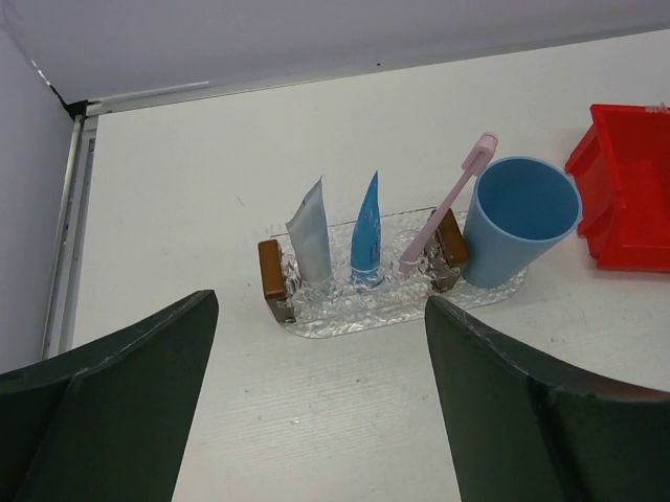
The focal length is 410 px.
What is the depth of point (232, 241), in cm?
48.5
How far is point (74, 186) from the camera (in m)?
0.546
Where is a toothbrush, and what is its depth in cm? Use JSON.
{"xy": [483, 152], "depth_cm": 29.6}
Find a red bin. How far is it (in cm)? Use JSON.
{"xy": [610, 224], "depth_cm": 40.5}
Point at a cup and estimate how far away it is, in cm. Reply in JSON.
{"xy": [525, 204], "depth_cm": 39.5}
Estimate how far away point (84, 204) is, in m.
0.524
